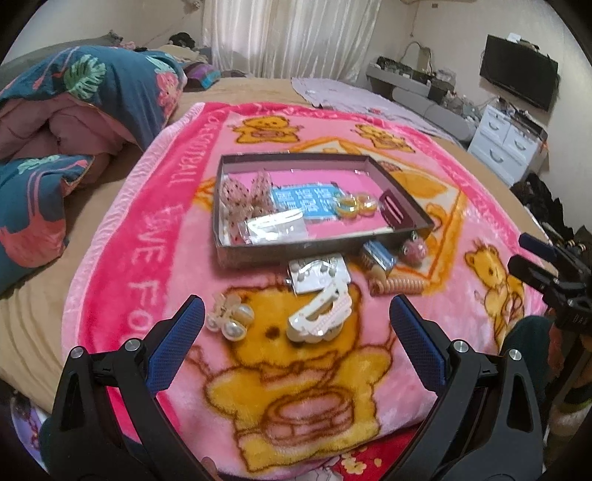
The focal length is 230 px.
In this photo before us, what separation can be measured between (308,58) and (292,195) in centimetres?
269.6

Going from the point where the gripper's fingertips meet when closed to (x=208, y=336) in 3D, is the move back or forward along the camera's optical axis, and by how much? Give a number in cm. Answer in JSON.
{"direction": "forward", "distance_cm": 5.8}

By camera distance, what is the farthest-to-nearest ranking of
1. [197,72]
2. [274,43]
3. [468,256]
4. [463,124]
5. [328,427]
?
1. [274,43]
2. [463,124]
3. [197,72]
4. [468,256]
5. [328,427]

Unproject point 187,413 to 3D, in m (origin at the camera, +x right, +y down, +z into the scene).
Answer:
(-0.095, 0.158, 0.139)

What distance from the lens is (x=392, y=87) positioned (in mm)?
2105

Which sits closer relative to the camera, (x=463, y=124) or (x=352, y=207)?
(x=352, y=207)

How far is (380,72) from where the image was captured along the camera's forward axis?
2.15 m

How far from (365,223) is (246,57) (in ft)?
8.85

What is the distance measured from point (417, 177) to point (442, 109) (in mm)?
1724

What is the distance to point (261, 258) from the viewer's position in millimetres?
244

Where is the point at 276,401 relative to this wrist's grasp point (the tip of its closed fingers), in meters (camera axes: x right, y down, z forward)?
(-0.016, 0.108, 0.028)

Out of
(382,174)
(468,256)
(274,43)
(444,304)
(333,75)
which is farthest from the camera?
(333,75)

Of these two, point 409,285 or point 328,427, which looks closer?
point 328,427

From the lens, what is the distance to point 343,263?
0.26 meters

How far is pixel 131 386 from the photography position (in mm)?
44

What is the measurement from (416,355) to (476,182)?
2.479ft

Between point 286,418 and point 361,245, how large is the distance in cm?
20.7

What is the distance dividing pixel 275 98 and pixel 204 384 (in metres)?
1.06

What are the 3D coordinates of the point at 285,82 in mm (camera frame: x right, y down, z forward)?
(-64, -1037, 1293)

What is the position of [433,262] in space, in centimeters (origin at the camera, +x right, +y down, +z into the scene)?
(20.4, 3.9, 29.1)

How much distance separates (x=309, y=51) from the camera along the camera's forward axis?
2033mm

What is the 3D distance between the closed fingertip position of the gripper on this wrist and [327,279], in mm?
121

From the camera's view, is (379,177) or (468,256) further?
(379,177)

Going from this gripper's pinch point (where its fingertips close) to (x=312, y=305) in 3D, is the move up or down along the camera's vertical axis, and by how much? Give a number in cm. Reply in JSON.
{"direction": "down", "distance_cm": 2.8}

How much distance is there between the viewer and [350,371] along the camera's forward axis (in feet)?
0.60

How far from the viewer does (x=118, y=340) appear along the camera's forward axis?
0.16 meters

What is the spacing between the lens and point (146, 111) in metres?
0.37
